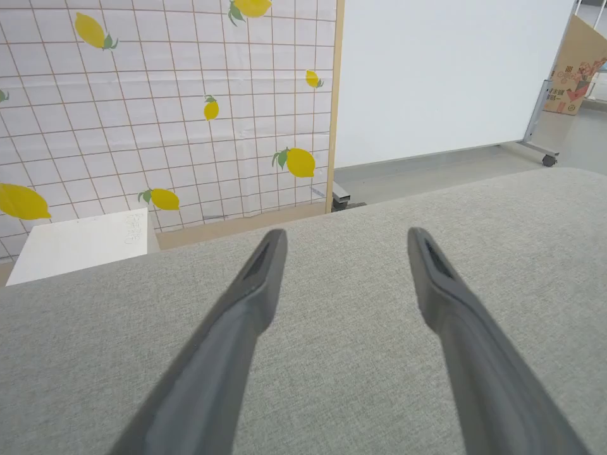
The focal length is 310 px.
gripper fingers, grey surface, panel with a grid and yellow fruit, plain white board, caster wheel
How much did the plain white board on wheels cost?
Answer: Can't tell from the photo.
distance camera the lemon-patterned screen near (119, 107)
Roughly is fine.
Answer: I'd estimate 60 cm.
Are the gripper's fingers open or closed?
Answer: The gripper's fingers are open, with a gap between them.
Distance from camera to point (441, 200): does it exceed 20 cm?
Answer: yes
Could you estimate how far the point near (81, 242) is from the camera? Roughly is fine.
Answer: The depth is 63 cm.
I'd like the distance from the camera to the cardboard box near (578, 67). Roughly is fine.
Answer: 198 cm from the camera.
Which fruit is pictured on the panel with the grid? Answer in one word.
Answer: Lemon
